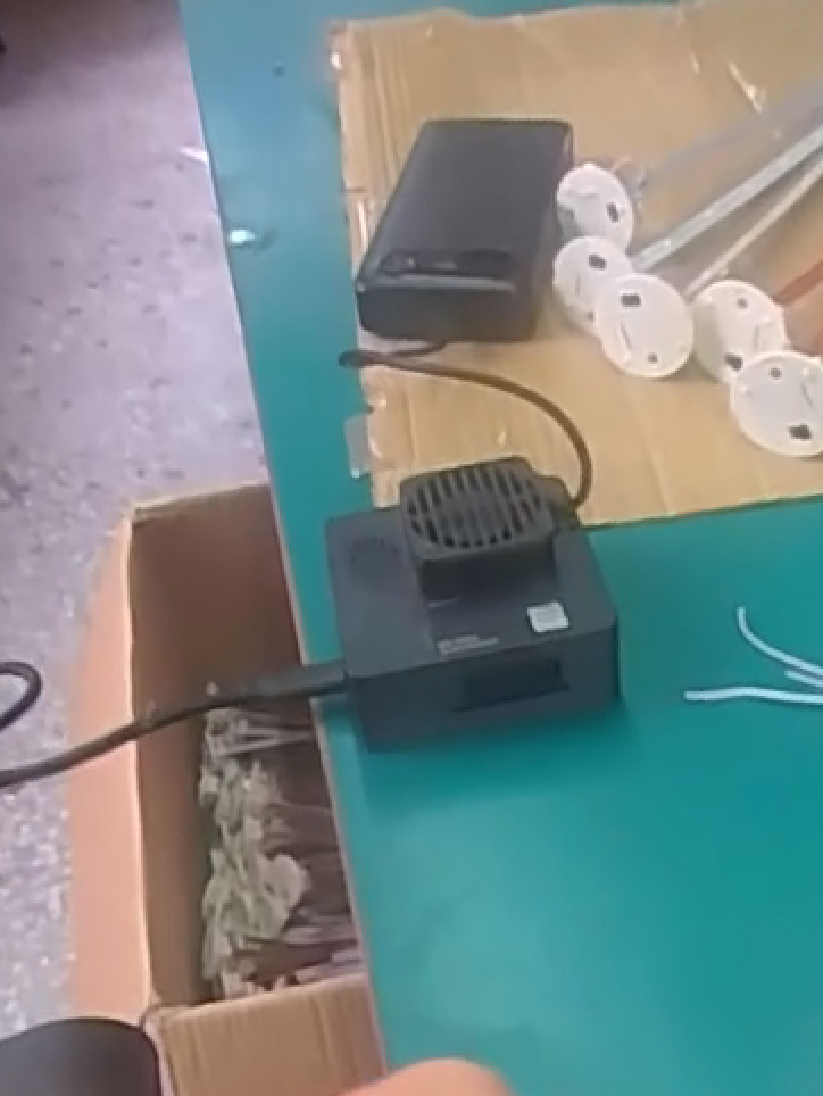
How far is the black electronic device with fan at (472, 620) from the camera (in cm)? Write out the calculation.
Edge pixels: (336, 627), (607, 586)
True size ≈ 8.0 cm
Size in the image = √((607 − 336)² + (627 − 586)²) = 274 px
Focal length ≈ 1310 px
Depth = focal length × true size ÷ size in the image = 1310 × 8.0 ÷ 274 = 38.2 cm
